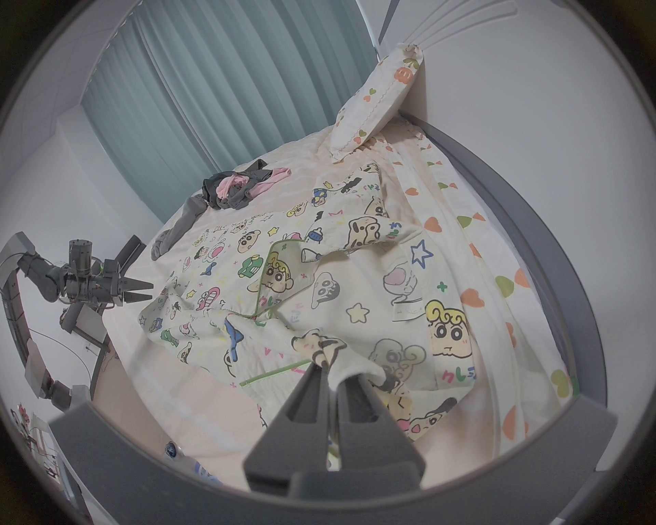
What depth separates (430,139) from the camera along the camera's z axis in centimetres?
42.8

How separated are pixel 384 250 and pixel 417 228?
4.9cm

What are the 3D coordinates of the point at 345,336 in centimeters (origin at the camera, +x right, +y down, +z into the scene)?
(1.7, 6.8, 15.7)

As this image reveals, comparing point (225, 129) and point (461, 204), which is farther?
point (225, 129)

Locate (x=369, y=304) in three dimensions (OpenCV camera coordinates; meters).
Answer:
(0.041, 0.041, 0.170)

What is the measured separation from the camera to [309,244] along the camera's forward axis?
21.5 cm

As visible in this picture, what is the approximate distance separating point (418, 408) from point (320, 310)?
0.123 meters

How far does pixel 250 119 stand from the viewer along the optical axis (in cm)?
116.8

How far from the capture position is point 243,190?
0.500 m

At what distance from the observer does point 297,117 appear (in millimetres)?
1165

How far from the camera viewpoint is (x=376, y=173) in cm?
28.8

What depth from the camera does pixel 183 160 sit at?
139.2 centimetres

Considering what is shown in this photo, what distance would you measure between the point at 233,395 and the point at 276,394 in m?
0.101

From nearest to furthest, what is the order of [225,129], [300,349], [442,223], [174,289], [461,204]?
[300,349], [442,223], [461,204], [174,289], [225,129]

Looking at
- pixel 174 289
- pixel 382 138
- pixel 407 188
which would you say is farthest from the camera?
pixel 382 138

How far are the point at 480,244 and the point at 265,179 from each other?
0.683m

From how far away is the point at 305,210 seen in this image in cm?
31.9

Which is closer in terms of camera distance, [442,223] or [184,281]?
[442,223]

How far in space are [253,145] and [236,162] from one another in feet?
0.841

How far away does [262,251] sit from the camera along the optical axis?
0.291 m

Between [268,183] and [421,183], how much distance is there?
1.545 feet

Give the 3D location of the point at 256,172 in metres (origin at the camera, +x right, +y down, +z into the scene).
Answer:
(-0.295, -0.374, 0.659)

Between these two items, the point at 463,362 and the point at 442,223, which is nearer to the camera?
the point at 463,362
